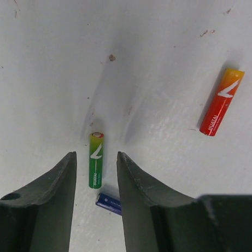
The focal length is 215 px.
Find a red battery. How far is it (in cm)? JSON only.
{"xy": [218, 102], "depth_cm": 13.1}
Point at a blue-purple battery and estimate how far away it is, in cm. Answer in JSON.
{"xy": [108, 203], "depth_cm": 16.9}
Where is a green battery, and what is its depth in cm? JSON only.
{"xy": [95, 160], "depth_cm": 15.4}
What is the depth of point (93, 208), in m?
0.180
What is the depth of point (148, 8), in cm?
12.4
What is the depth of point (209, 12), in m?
0.122
